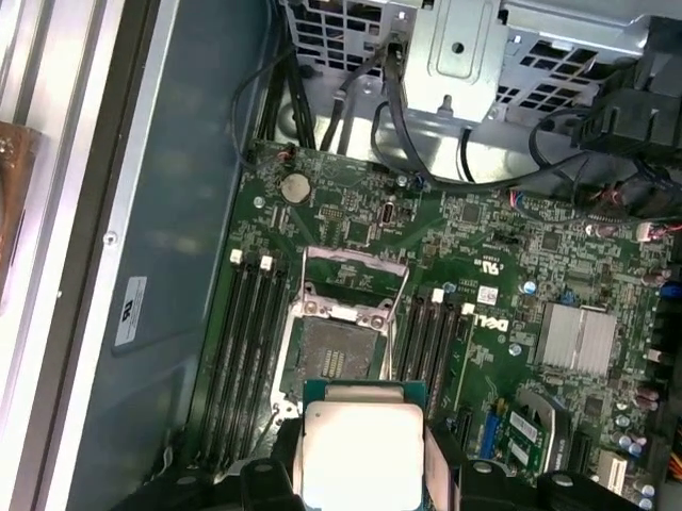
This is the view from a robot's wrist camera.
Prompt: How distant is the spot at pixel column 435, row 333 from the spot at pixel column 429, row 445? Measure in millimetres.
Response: 152 millimetres

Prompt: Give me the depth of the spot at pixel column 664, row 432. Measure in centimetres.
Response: 28.2 centimetres

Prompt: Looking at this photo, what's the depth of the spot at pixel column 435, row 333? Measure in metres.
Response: 0.288 metres

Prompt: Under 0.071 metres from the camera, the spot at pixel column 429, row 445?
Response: No

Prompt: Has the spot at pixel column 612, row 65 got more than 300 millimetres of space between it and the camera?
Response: No

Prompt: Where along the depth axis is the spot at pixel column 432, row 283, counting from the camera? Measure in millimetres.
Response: 294 millimetres

